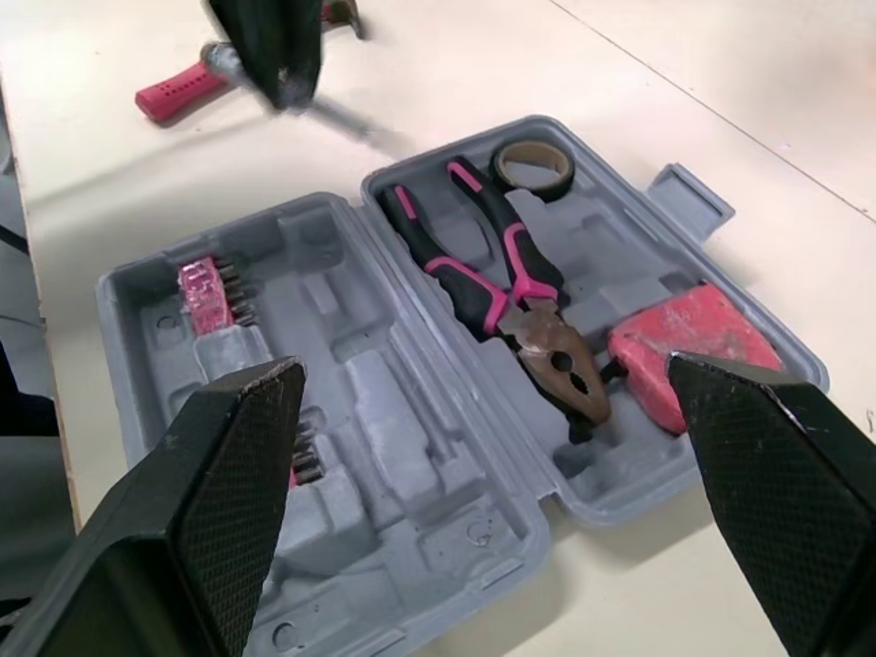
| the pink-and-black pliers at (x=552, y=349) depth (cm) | 21.4 |
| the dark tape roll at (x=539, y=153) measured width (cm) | 4.3 |
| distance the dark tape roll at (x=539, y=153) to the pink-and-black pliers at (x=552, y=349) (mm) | 128 |
